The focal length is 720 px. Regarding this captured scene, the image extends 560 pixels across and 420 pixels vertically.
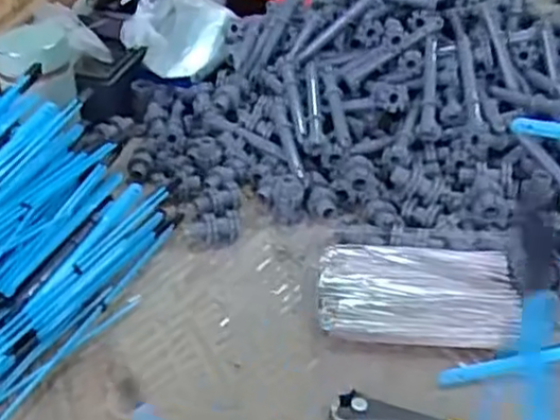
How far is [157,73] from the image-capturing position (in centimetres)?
67.1

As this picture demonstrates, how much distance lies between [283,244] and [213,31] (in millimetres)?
256

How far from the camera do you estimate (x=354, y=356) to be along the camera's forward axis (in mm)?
471

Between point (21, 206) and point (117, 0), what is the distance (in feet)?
1.27

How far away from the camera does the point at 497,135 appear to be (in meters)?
0.59

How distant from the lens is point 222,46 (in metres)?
0.70

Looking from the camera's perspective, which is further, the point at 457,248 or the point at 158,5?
the point at 158,5

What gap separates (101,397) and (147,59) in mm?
356

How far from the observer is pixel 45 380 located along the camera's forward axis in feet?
1.46

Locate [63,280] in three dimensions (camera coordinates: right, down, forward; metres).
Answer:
(-0.150, 0.049, 0.482)

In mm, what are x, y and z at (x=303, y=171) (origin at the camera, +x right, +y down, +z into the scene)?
(19, -31, 595)

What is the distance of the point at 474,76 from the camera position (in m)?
0.62

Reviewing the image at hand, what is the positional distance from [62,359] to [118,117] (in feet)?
0.93

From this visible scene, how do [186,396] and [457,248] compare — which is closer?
[186,396]

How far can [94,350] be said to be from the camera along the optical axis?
46.8cm

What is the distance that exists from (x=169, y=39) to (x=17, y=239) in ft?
0.96

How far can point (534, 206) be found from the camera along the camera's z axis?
56.8 centimetres

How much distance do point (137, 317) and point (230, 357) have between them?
0.07 metres

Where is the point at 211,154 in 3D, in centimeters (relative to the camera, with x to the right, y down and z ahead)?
(-5.9, -4.7, 61.3)

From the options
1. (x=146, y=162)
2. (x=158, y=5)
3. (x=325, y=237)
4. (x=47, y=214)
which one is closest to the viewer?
(x=47, y=214)

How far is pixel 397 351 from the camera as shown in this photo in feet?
1.57

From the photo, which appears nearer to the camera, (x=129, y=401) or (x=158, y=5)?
(x=129, y=401)

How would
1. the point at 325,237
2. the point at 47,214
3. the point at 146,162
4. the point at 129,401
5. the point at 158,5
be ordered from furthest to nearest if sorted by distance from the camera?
the point at 158,5, the point at 146,162, the point at 325,237, the point at 47,214, the point at 129,401
